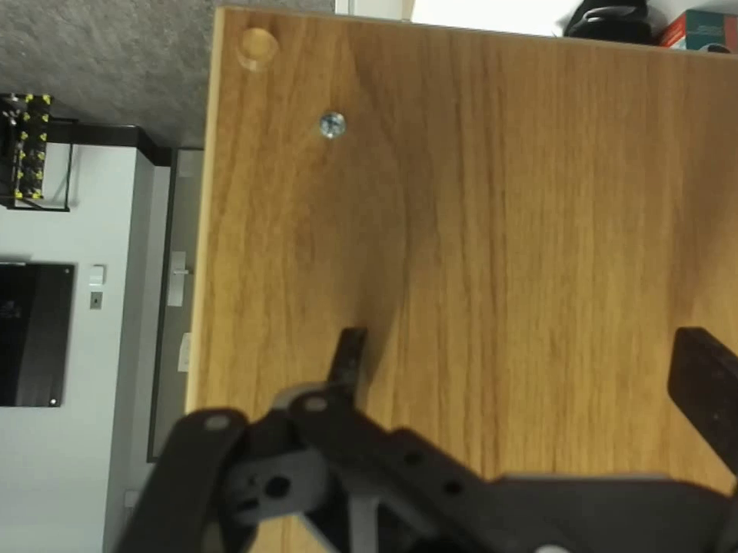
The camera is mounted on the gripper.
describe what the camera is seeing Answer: A dark gripper in front of a wood-grain panel with a screw and a clear round bumper near its corner, with a room turned sideways at the left.
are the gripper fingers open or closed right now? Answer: open
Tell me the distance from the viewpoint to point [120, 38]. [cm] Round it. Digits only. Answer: 255
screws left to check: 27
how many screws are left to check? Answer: 27 screws
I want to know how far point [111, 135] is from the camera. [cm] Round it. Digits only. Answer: 351
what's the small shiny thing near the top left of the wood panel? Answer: a screw head
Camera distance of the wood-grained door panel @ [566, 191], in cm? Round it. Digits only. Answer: 17
